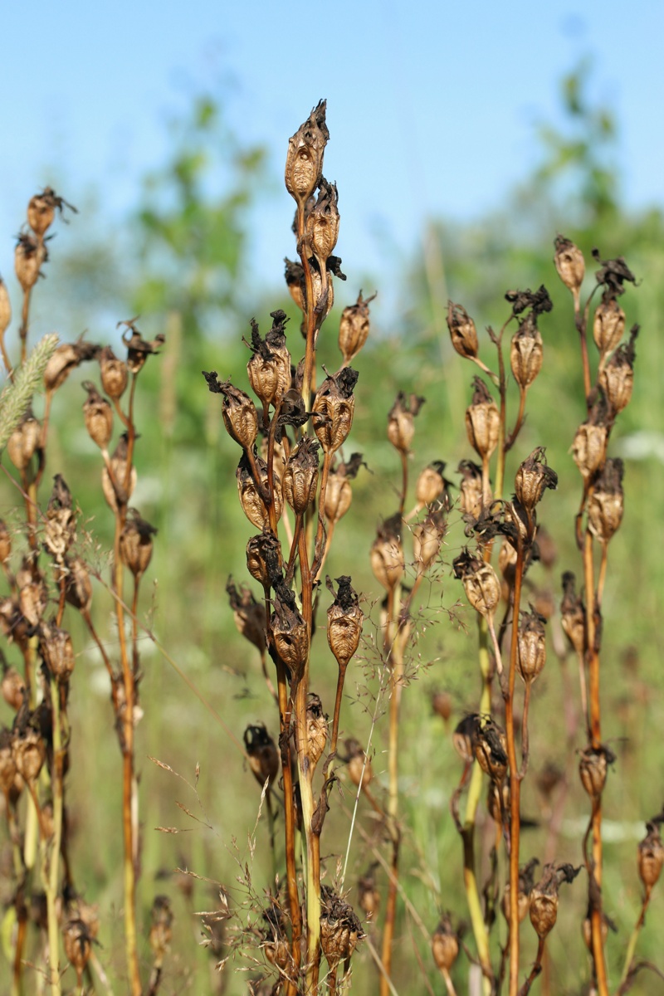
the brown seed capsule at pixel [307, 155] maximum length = 2 cm.
